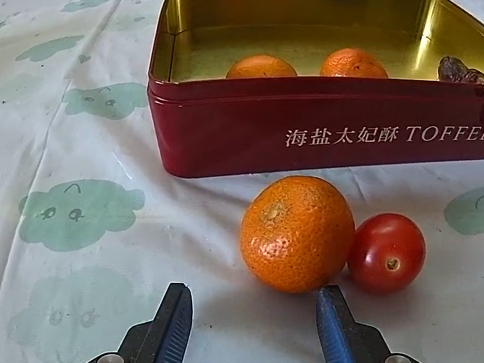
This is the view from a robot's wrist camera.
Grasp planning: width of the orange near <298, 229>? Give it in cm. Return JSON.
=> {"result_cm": 3.8}
